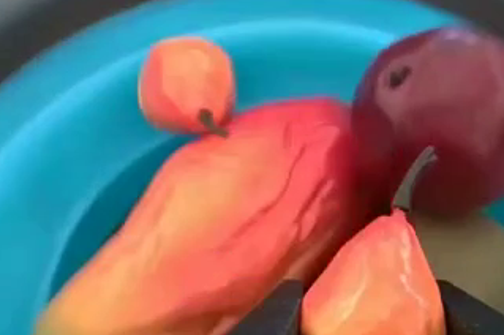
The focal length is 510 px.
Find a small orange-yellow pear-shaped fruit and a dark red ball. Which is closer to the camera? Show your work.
Small orange-yellow pear-shaped fruit: at (373, 307), depth ≈ 9.0 cm
Dark red ball: at (449, 109), depth ≈ 11.1 cm
Comparison: 9.0 < 11.1
Closer to the camera: small orange-yellow pear-shaped fruit
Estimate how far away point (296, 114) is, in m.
0.147
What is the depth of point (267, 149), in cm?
13.9
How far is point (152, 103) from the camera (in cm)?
14.9
